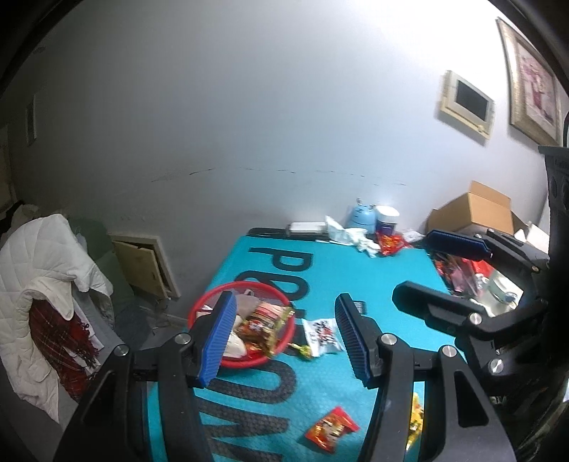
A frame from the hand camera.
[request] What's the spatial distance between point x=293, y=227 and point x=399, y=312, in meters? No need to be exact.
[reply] 0.40 m
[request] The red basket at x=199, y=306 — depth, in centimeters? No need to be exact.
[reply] 36 cm
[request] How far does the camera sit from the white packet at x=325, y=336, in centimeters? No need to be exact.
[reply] 34 cm
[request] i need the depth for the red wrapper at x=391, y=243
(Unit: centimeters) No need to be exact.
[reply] 57 cm
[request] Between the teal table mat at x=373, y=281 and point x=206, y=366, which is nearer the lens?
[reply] Point x=206, y=366
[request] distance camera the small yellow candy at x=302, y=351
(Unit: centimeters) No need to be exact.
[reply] 32 cm
